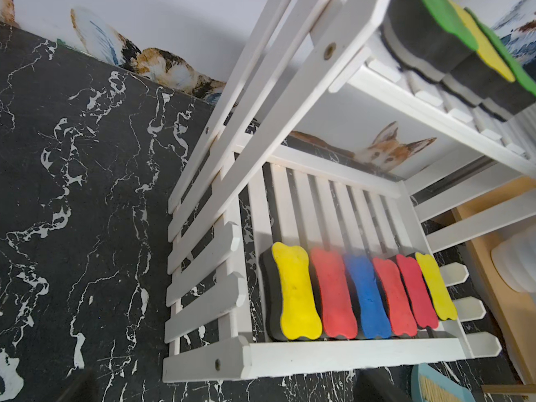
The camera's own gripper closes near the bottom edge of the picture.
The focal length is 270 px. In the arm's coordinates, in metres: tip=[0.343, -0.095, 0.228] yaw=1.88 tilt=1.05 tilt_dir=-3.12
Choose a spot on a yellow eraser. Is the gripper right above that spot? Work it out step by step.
Yellow eraser: pixel (430, 270)
Going straight down, the gripper lands at: (126, 391)
Gap right in the image ≈ 0.287 m
Gap up in the image ≈ 0.109 m
Image right, in the arm's axes = (cos(yaw), sin(yaw)) = (cos(1.88), sin(1.88)) = (-0.304, 0.953)
Image up, in the arm's axes = (-sin(yaw), cos(yaw)) = (-0.953, -0.304)
Move = gap right × image right + gap up × image up = 0.287 × (-0.304, 0.953) + 0.109 × (-0.953, -0.304) = (-0.191, 0.240) m
Goal = tip + move = (0.343, -0.095) + (-0.191, 0.240) = (0.152, 0.145) m
Length of the move = √((-0.191)² + 0.240²) = 0.307 m
Lined up (within 0.02 m)? 0.307 ≥ 0.02, so no
